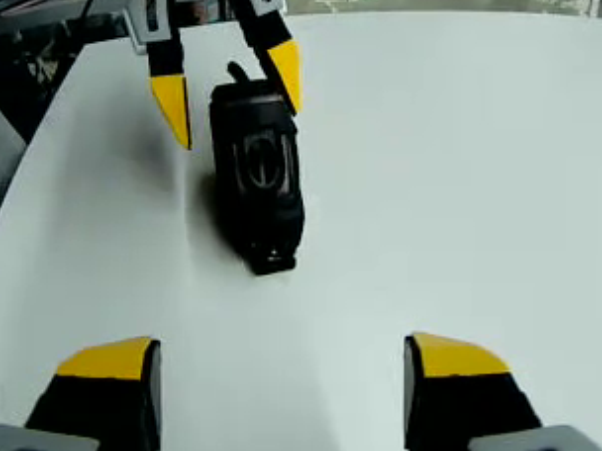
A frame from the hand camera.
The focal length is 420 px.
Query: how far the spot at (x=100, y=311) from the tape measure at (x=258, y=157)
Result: 12.6 centimetres
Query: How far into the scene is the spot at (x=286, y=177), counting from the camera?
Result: 22.1 centimetres
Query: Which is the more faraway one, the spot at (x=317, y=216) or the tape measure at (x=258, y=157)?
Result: The spot at (x=317, y=216)
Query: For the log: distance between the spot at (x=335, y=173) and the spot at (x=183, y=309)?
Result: 14.9 centimetres
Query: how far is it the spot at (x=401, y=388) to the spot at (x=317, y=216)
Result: 12.5 centimetres
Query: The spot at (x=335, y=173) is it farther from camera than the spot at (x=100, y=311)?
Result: Yep
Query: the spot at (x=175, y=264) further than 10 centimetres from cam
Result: Yep
